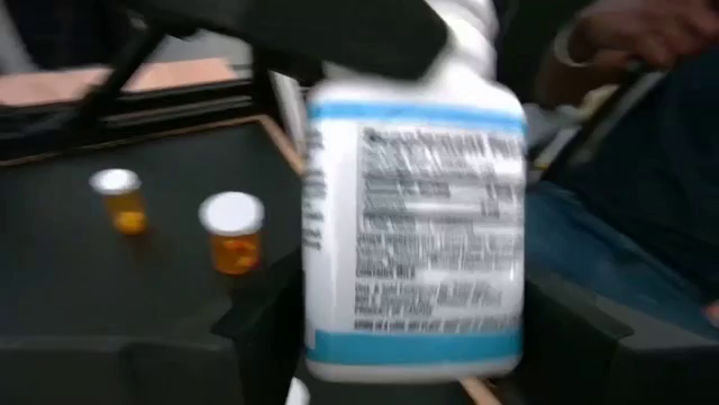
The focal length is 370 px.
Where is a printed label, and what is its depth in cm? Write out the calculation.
Position in the image: (416, 225)
Edge pixels: (411, 364), (414, 105)
Apparent size = √((414 - 411)² + (364 - 105)²) = 259 px
True size ≈ 5.4 cm
Depth = focal length × true size / apparent size = 370 × 5.4 / 259 = 7.7 cm
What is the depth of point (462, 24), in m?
0.086
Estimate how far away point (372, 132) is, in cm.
7.7
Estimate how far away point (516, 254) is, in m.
0.080
